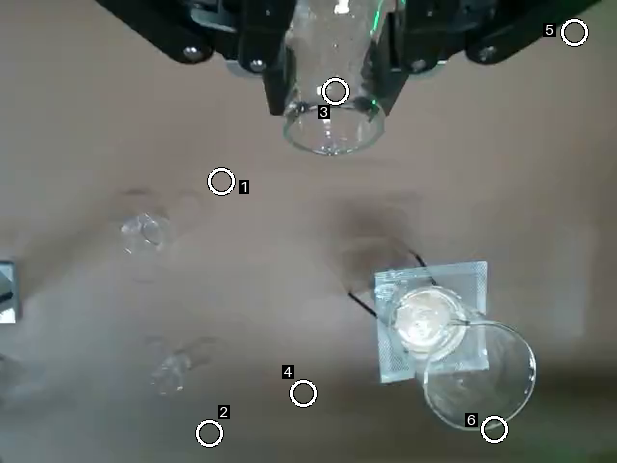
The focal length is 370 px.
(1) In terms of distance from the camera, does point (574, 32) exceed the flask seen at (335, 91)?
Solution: Yes
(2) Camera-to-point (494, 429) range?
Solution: Approximately 577 mm
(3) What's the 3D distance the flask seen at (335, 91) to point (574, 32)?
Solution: Approximately 572 mm
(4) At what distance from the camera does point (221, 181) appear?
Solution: Approximately 504 mm
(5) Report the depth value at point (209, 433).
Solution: Approximately 544 mm
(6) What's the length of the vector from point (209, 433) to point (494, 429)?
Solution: Approximately 436 mm
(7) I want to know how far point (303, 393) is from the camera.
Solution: Approximately 547 mm
